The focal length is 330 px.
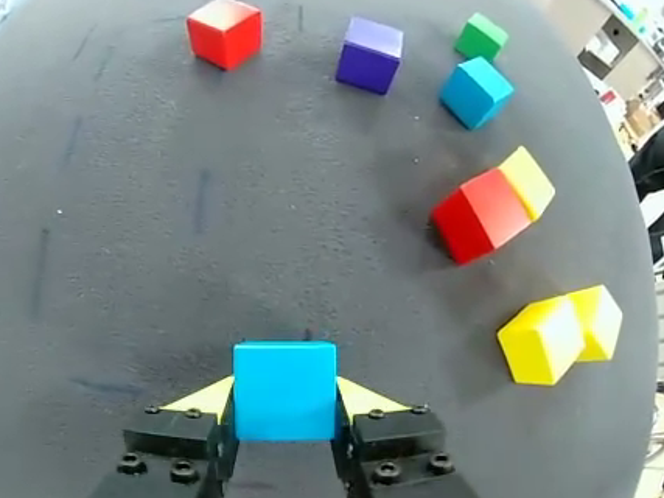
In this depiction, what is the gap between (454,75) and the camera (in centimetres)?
16.5

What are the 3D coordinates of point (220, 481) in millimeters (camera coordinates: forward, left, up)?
(71, 29, -66)

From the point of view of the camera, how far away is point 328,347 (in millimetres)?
103

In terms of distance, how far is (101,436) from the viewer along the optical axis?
3.86 inches

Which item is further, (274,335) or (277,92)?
(277,92)

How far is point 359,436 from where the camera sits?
7.4 cm

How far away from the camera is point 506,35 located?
187 millimetres

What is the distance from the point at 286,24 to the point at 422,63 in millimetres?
95

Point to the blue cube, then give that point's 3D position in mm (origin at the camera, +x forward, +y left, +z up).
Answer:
[285, 388], at (97, 14, -44)

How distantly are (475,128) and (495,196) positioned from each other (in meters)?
0.074

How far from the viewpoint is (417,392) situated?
13.1 cm

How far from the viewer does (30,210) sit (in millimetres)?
117

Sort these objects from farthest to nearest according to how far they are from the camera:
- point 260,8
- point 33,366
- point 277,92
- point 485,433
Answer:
point 260,8 → point 277,92 → point 485,433 → point 33,366

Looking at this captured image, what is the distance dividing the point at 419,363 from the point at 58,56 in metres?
0.310

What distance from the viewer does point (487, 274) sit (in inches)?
6.09

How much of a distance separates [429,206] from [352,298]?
0.204 feet

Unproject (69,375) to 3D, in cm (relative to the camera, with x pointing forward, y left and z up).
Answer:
(10.2, 11.4, -5.7)
